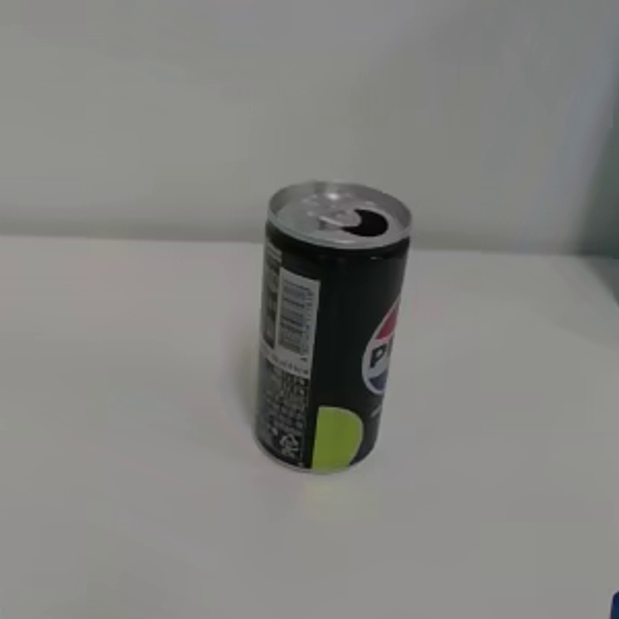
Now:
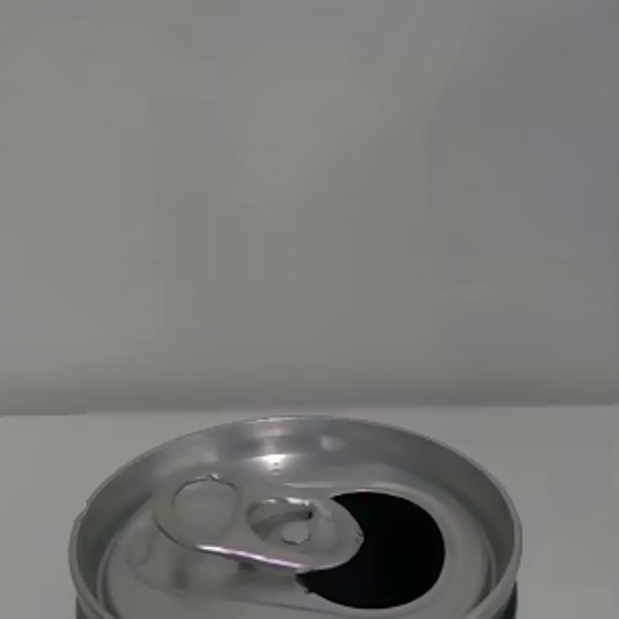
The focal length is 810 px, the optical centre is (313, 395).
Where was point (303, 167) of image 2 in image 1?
[325, 60]
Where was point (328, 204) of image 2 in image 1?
[340, 88]
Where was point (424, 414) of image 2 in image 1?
hidden
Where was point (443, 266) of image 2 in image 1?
[417, 137]
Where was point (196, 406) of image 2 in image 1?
[240, 237]
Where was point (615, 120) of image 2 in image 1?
[534, 37]
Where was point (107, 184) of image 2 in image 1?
[194, 65]
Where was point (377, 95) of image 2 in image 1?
[377, 12]
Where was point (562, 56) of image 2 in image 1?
out of view
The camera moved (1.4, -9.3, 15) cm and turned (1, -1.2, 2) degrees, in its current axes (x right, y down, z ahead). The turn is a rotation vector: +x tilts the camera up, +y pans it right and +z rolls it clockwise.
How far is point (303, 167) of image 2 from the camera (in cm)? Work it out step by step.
In image 1: (325, 60)
Lens distortion: small
With the camera's turn undone = (325, 60) rotated by (-1, 1.2, -2) degrees = (330, 76)
Disparity in y = 76 − 167 = -91 px
Pixels from centre = 76 − 395 = -319 px
Depth = (focal length × move down − pixels from centre × move ahead) / disparity = (810 × (-9.3) − (-319) × 15) / (-91) = (-7533 − (-4785)) / (-91) = -2748 / (-91) = 30.2 cm
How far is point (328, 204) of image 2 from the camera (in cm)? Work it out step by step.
In image 1: (340, 88)
Lens distortion: small
With the camera's turn undone = (340, 88) rotated by (-1, 1.2, -2) degrees = (346, 103)
Disparity in y = 103 − 204 = -101 px
Pixels from centre = 103 − 395 = -292 px
Depth = (focal length × move down − pixels from centre × move ahead) / disparity = (810 × (-9.3) − (-292) × 15) / (-101) = (-7533 − (-4380)) / (-101) = -3153 / (-101) = 31.2 cm
